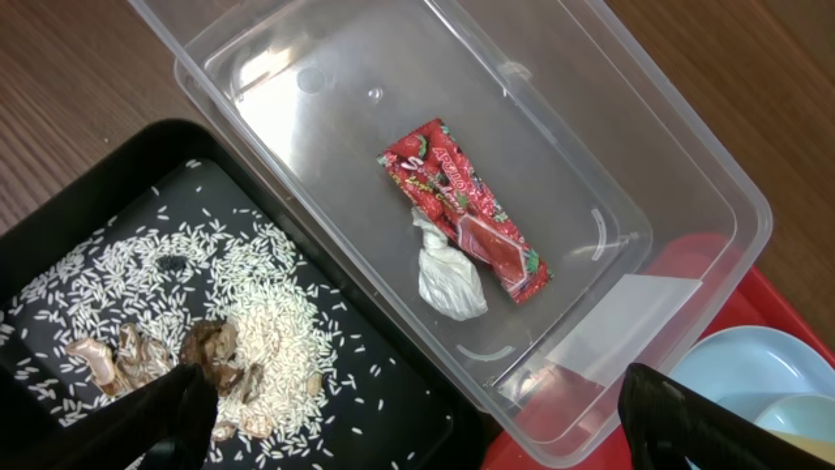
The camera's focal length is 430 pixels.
What horizontal-and-vertical displacement aligns the gripper with the black tray at pixel (427,423)?
=> Right by 0.6 cm, then down by 16.2 cm.
I'm aiming for the red tray at pixel (758,306): left or right from here?
=> Right.
Which side of the fingers is the red snack wrapper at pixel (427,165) on, and how far over?
=> Right by 0.6 cm.
How far is it, along the gripper's heading, from the fingertips to the red snack wrapper?
=> 20.2 cm.
How far to go forward till I'm level with the black tray at pixel (427,423)?
=> 12.6 cm.
